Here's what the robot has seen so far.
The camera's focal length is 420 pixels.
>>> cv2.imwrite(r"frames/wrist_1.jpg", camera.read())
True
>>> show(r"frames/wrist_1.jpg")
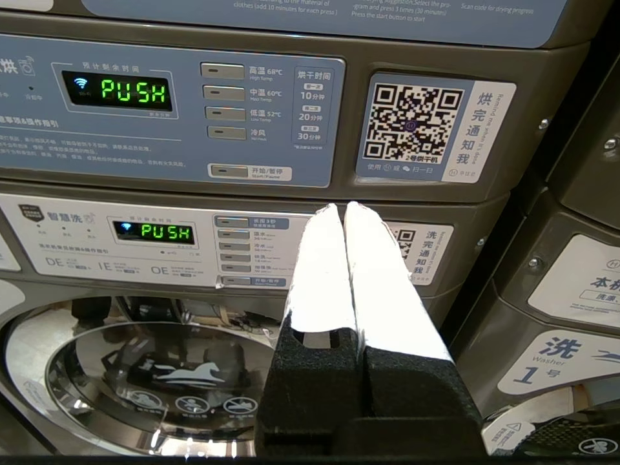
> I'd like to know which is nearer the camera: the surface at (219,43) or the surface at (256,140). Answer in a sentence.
It's the surface at (219,43).
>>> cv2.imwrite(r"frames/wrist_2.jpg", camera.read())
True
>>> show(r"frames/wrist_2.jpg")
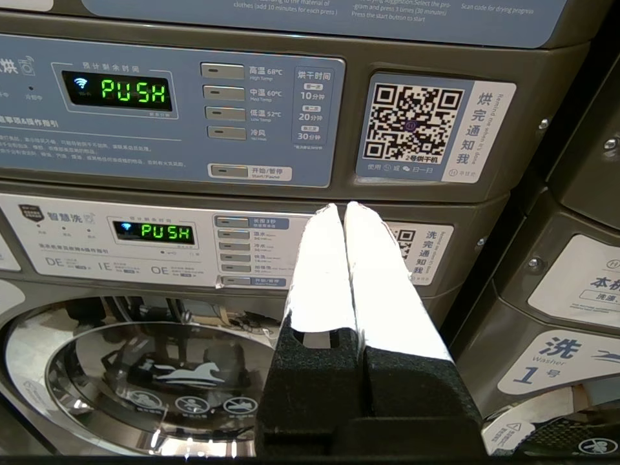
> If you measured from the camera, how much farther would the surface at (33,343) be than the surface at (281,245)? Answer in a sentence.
I'd say 15.2 centimetres.
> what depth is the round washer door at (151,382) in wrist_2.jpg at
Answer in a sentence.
That's 62.2 centimetres.
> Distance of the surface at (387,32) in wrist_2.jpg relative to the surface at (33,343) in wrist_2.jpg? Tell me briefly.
About 56.2 centimetres, straight-line.
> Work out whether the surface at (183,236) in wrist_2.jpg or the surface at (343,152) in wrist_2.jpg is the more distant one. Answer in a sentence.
It's the surface at (183,236) in wrist_2.jpg.
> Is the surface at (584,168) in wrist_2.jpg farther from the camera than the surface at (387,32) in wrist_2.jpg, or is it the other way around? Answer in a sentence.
I'd go with the surface at (584,168) in wrist_2.jpg.
